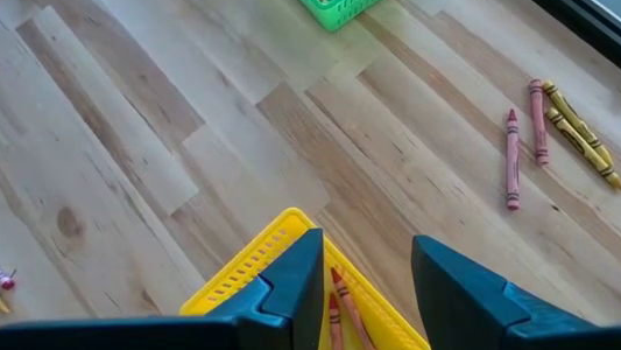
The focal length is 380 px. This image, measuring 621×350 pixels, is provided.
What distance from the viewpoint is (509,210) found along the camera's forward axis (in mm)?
309

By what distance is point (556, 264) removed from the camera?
29.2 centimetres

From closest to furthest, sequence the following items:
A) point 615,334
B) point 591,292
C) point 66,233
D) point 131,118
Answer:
point 615,334
point 591,292
point 66,233
point 131,118

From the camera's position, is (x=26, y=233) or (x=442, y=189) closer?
(x=442, y=189)

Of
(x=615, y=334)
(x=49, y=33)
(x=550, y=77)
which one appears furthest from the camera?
(x=49, y=33)

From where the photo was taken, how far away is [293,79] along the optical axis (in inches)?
14.58

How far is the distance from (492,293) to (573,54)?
371mm

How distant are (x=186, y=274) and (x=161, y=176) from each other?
3.70 inches

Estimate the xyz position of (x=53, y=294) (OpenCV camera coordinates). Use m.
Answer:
(-0.223, 0.104, 0.343)

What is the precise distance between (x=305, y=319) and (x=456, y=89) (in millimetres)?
323

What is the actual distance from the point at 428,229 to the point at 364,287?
0.296 feet

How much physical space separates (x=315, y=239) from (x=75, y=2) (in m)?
0.46

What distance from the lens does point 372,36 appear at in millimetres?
372

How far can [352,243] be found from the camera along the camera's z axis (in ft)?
1.05

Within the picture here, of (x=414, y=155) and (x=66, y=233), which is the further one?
(x=66, y=233)

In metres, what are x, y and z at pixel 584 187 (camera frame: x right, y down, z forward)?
(0.236, 0.010, 0.305)

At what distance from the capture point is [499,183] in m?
0.32

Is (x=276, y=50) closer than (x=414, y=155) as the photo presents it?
No

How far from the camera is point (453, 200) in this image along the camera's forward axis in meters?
0.32

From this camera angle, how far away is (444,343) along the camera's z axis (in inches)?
3.16

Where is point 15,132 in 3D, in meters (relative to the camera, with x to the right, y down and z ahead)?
(-0.288, -0.041, 0.394)

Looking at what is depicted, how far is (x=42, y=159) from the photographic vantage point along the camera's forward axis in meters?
0.38

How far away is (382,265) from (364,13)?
24.8 centimetres
